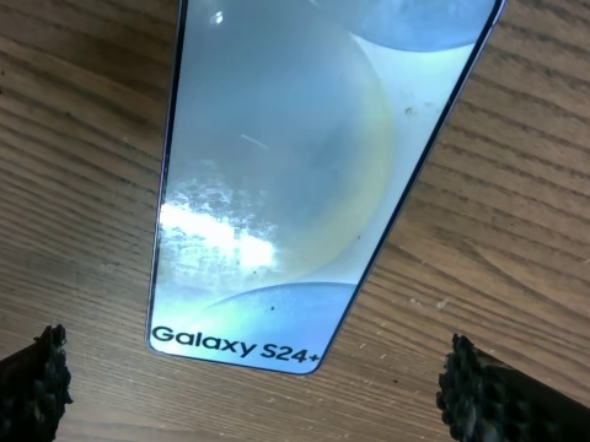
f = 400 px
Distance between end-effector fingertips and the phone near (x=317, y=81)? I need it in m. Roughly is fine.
0.07
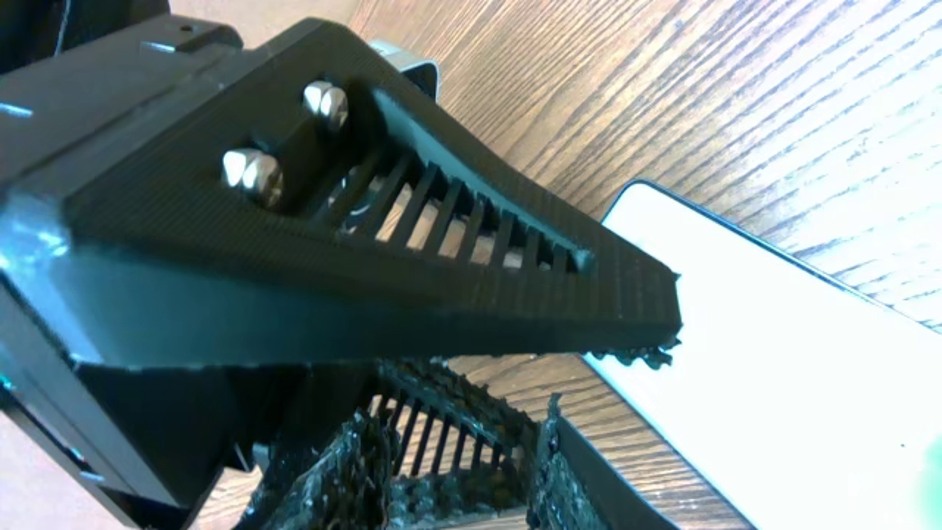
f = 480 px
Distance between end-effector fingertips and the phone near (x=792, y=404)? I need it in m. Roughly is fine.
0.12
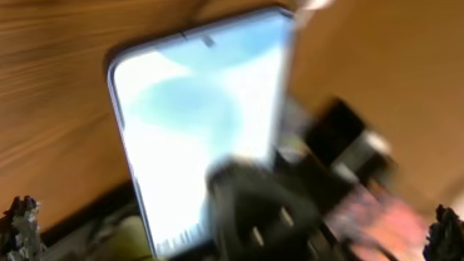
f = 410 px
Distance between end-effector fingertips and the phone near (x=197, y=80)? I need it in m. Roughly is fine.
0.08
